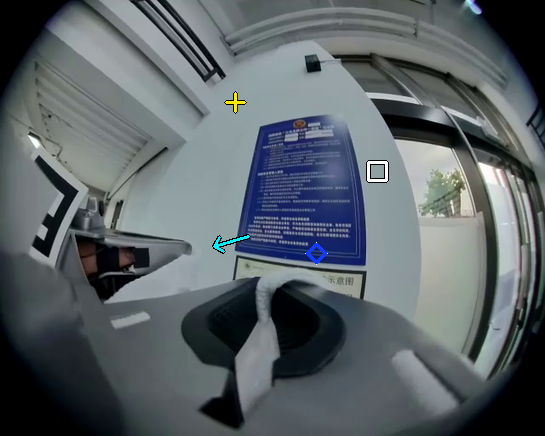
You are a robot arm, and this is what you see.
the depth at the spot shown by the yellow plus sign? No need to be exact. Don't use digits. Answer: Six hundred twenty-one millimetres
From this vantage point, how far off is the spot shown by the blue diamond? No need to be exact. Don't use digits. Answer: Two hundred forty-nine millimetres
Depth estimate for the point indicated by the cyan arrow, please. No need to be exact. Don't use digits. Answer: Three hundred fifty-one millimetres
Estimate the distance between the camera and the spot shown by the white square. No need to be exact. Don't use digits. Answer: Two hundred forty-seven millimetres
